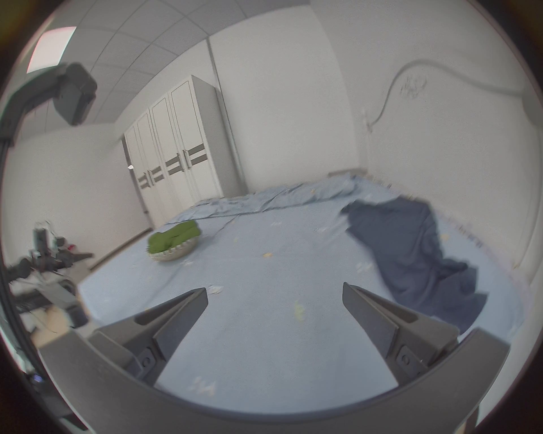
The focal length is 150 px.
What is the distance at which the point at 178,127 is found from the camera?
1.39 m

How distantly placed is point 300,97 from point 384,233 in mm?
1812

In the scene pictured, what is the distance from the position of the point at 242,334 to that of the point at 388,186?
3.447 feet

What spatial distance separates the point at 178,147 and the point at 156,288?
170.4 cm

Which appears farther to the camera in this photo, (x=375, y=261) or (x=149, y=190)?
(x=149, y=190)

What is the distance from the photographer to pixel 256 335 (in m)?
0.24

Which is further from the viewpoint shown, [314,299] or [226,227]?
[226,227]

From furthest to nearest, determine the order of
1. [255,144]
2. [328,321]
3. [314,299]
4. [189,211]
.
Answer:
[255,144]
[189,211]
[314,299]
[328,321]

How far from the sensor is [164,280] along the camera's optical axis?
45.3 cm

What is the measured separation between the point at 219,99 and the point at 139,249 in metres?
2.01

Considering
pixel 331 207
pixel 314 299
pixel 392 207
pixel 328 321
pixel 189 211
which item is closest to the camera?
pixel 328 321

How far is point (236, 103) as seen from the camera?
63.32 inches

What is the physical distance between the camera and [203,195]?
1681mm

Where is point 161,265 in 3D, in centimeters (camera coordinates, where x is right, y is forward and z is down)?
(-49.2, 55.1, 21.6)

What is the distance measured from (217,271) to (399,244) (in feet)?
1.90

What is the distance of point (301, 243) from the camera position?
50.7 centimetres

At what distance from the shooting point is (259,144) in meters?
1.79

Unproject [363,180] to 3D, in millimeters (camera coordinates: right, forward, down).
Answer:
(737, 1024, -294)

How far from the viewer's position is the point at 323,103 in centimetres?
140.4

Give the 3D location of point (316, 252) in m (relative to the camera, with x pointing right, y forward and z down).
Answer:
(0.145, 0.442, 0.109)

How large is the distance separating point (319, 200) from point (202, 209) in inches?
36.50

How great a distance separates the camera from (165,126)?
140.4 centimetres
